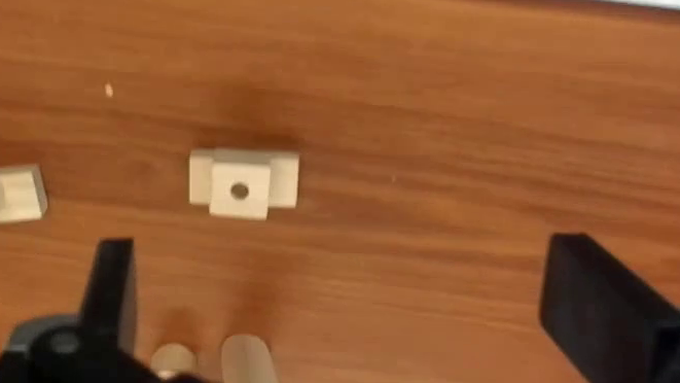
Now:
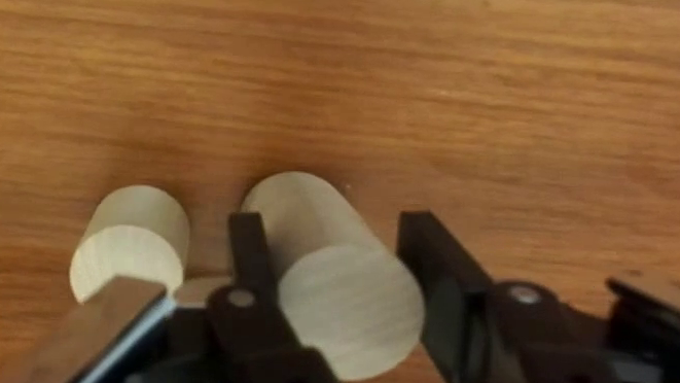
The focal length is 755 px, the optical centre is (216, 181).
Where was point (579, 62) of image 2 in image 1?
[374, 308]
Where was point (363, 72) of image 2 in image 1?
[280, 307]
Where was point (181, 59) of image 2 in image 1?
[200, 297]
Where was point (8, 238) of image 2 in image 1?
hidden
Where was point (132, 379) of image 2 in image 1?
on the gripper
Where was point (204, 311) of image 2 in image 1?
on the gripper
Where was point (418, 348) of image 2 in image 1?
on the gripper
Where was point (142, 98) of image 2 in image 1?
[182, 312]
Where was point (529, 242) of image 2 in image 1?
[357, 379]
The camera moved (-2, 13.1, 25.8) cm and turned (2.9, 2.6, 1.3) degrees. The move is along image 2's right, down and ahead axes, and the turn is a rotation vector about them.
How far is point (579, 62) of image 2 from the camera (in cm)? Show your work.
Match in image 1: (374, 308)
Lens distortion: small
Without the rotation = (374, 308) rotated by (-2.9, -2.6, -1.3) degrees = (343, 343)
Parallax in y = 343 − 62 = 281 px
Pixels from centre = 343 − 181 = 162 px
Depth = (focal length × move down − pixels from centre × move ahead) / parallax = (755 × 13.1 − 162 × 25.8) / 281 = (9890.5 − 4179.6) / 281 = 5710.9 / 281 = 20.3 cm
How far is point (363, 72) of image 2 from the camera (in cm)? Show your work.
Match in image 1: (280, 307)
Lens distortion: small
Without the rotation = (280, 307) rotated by (-2.9, -2.6, -1.3) degrees = (249, 345)
Parallax in y = 345 − 72 = 273 px
Pixels from centre = 345 − 181 = 164 px
Depth = (focal length × move down − pixels from centre × move ahead) / parallax = (755 × 13.1 − 164 × 25.8) / 273 = (9890.5 − 4231.2) / 273 = 5659.3 / 273 = 20.7 cm
